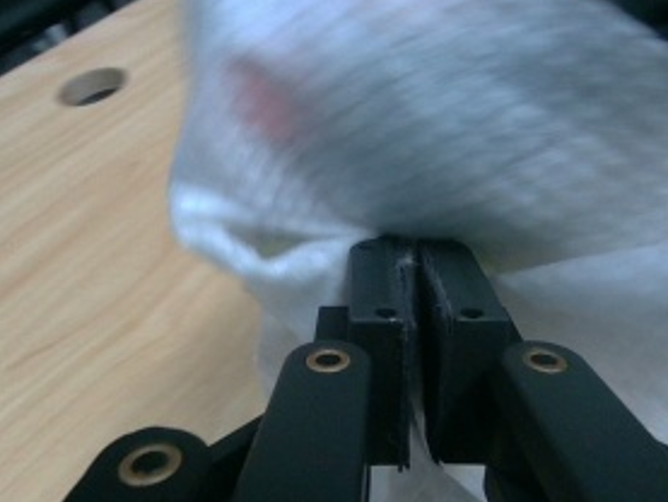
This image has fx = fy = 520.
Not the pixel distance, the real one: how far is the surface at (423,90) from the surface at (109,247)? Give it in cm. 21.0
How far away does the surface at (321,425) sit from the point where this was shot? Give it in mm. 59
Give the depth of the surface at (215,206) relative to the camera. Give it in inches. 4.0
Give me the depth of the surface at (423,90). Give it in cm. 10.4
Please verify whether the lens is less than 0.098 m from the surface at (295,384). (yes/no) yes
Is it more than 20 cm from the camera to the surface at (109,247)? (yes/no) yes
